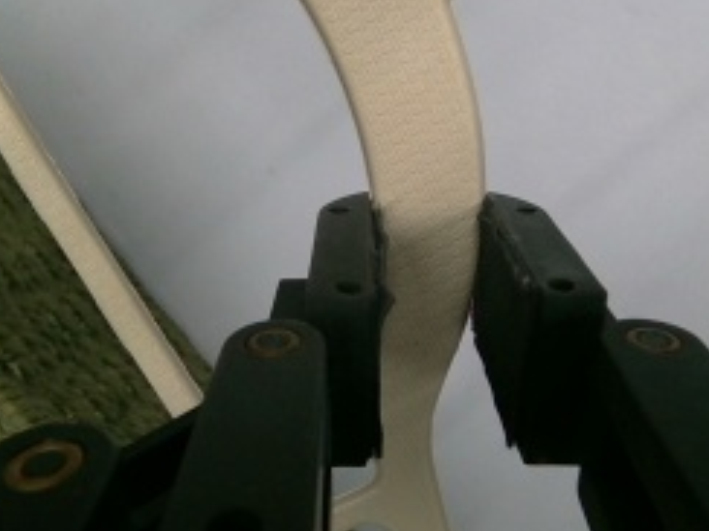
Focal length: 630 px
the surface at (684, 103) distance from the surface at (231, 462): 0.264 meters
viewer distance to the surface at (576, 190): 0.263 meters
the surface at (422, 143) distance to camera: 0.096 meters
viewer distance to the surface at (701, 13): 0.251 meters
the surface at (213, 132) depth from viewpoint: 0.264 meters
